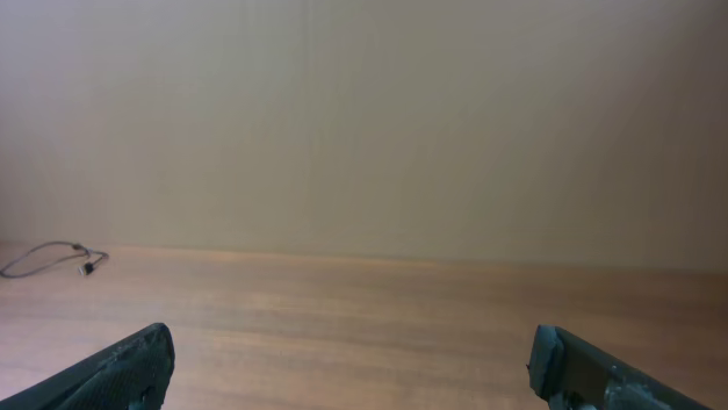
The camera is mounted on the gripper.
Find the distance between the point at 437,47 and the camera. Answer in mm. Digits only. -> 534
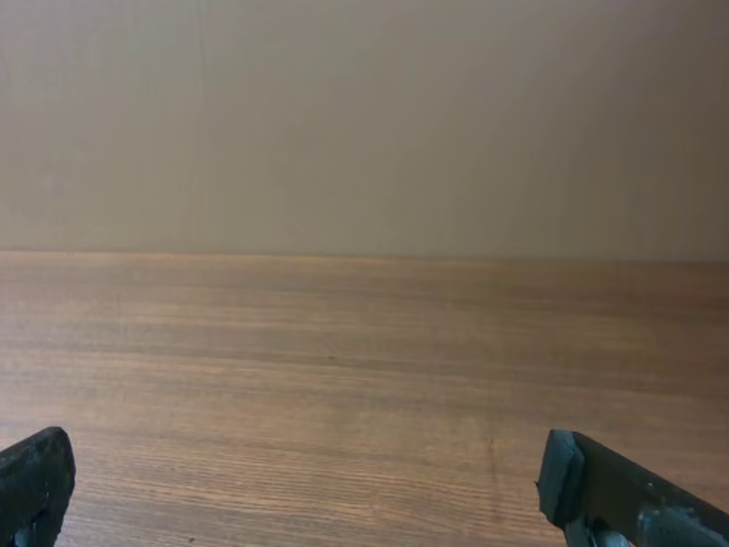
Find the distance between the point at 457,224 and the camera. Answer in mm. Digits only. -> 605
